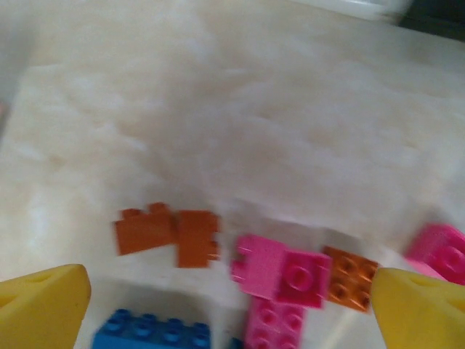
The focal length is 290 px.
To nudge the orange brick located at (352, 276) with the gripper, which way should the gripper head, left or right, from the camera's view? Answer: right
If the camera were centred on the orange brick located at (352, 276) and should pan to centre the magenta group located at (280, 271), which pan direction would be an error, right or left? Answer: right
